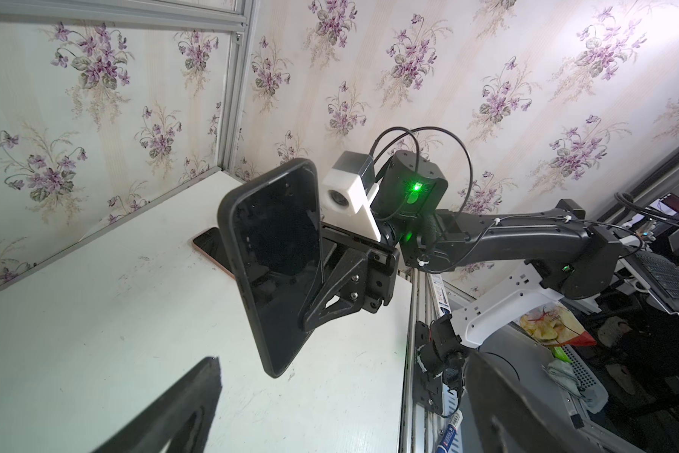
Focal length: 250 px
**Question:** How much further along its pointing direction must the tool tip go to reach the level of the black phone case at pixel (x=228, y=220)?
Options: 5.0 cm | 2.6 cm
**Answer:** 5.0 cm

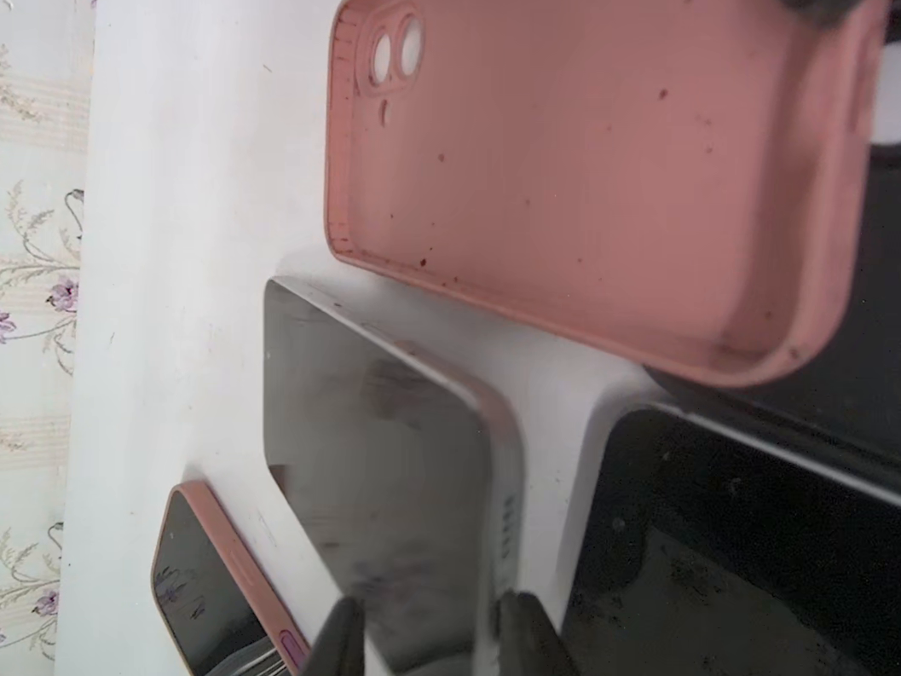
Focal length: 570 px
**Question:** How much further along its pointing direction must the tool tip go to reach the level of the pink case at pixel (x=587, y=149)?
Options: 4.3 cm | 2.1 cm
**Answer:** 4.3 cm

